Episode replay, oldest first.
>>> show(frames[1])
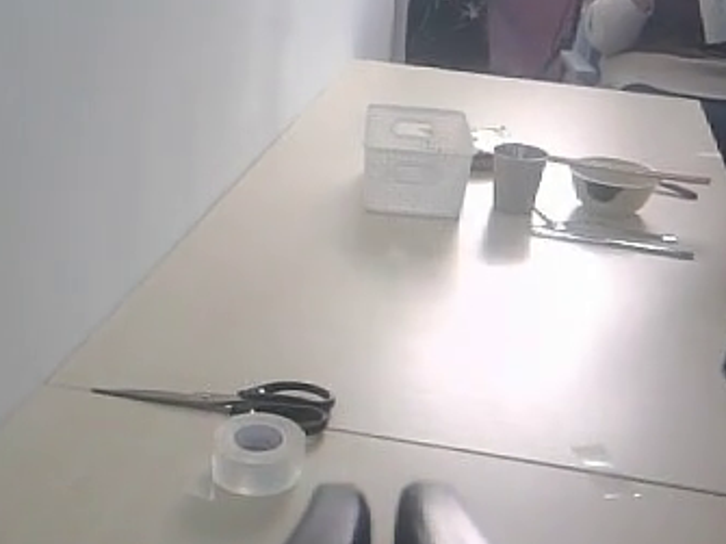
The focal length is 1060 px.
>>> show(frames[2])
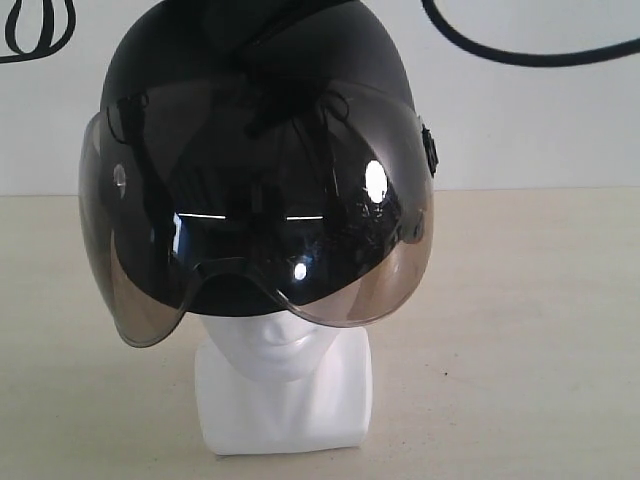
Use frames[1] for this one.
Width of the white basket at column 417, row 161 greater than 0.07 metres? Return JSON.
{"value": true}
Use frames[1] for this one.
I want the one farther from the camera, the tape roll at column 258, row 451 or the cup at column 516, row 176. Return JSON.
{"value": "cup"}
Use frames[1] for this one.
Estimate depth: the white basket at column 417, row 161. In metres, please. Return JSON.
{"value_m": 1.25}
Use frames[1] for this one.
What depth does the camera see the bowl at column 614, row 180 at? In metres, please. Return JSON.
{"value_m": 1.31}
